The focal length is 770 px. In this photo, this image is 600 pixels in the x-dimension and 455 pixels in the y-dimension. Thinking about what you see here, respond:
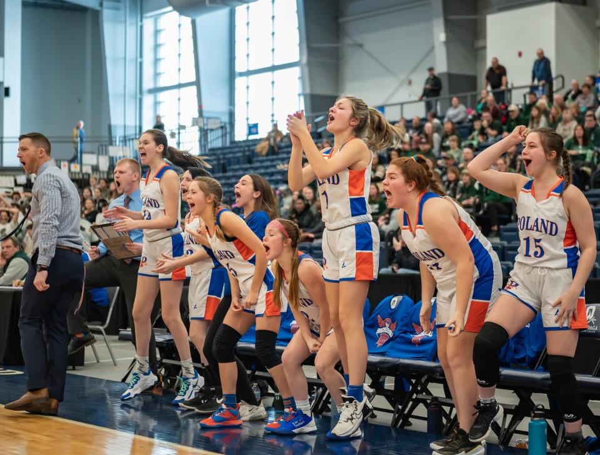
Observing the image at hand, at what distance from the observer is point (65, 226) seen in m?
4.88

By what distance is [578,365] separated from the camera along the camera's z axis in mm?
5879

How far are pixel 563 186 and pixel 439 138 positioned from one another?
10300 mm

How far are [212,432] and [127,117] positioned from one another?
24812 millimetres

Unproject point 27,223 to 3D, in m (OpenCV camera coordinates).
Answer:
(-4.38, -0.06, 12.41)

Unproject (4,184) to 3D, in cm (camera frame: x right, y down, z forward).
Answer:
(-733, -107, 1911)

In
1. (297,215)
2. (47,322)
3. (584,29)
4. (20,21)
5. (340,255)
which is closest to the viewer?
(340,255)

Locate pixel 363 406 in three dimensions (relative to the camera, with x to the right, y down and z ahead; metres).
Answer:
(0.35, 0.98, 4.23)

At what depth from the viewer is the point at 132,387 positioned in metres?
5.53

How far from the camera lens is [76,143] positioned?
22750 millimetres

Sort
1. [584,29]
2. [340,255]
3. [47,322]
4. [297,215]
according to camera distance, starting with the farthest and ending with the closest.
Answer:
[584,29] > [297,215] > [47,322] > [340,255]

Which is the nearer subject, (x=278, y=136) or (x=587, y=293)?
(x=587, y=293)

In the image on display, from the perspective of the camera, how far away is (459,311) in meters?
3.57

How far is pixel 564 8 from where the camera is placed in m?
16.8

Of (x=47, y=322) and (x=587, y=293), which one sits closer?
(x=47, y=322)

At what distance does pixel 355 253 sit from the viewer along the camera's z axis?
4113 mm

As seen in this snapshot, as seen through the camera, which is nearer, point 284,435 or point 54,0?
point 284,435

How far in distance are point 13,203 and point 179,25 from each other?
48.8ft

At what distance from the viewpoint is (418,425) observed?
5059mm

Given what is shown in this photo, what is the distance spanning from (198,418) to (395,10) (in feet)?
61.5

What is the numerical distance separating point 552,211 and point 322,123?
17.7 meters

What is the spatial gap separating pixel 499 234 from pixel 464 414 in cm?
657

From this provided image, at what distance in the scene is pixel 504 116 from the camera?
1392 cm
